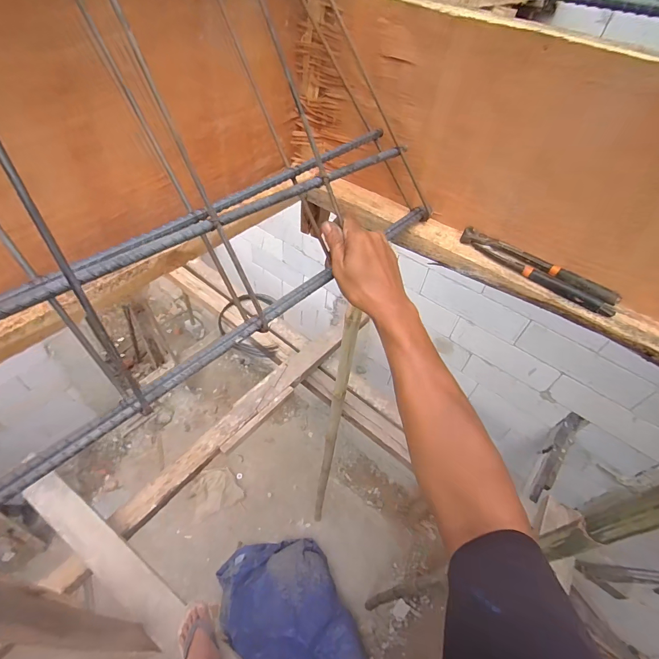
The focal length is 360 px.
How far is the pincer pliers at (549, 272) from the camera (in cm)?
50.7
